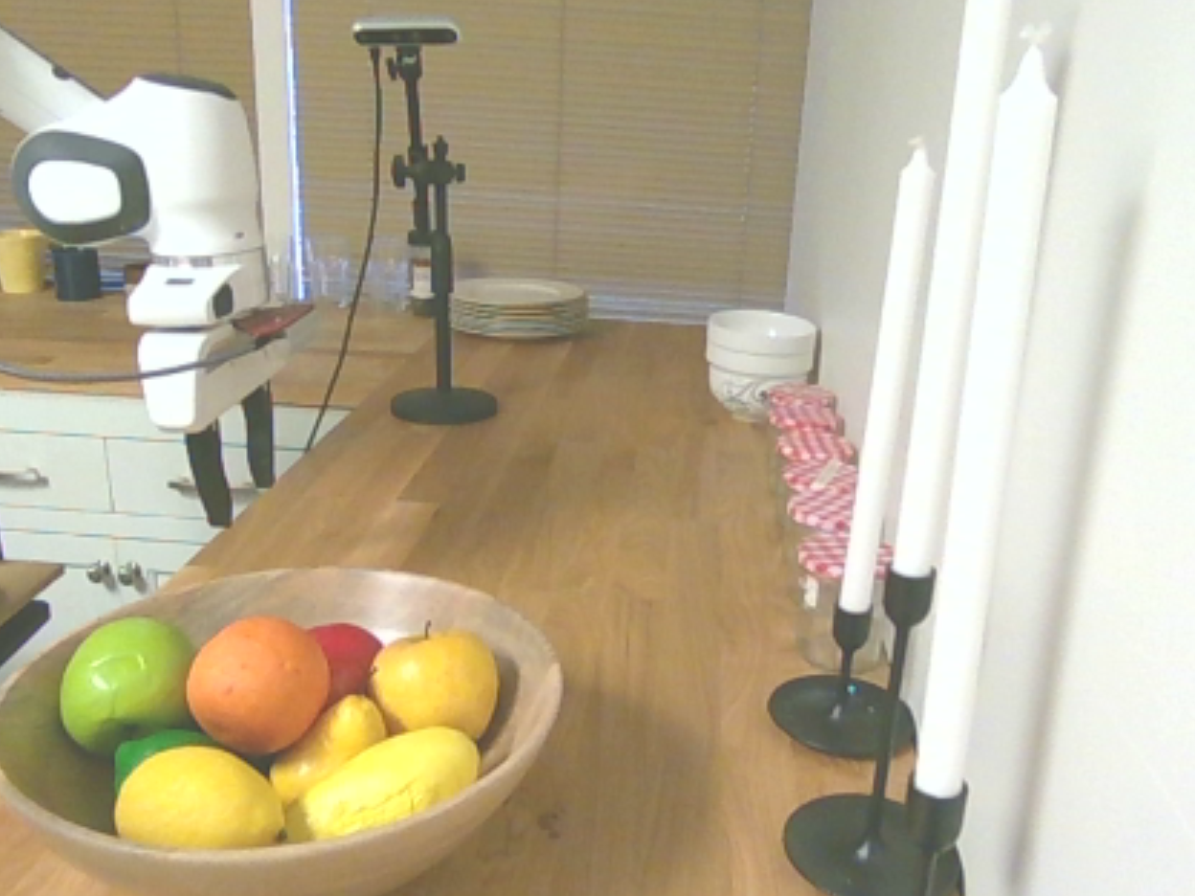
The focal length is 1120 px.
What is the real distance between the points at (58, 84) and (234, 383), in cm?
29.2
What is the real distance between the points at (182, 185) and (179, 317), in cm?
10.1
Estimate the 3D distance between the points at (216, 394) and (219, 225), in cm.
13.0
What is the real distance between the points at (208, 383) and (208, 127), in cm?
19.0
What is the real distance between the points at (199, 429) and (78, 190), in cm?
19.5
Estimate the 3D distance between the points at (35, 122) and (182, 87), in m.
0.199
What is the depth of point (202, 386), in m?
0.854
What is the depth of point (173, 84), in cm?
82.5
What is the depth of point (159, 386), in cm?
83.5
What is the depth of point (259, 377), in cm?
95.9
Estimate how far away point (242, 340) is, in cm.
92.9
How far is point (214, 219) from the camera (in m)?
0.856
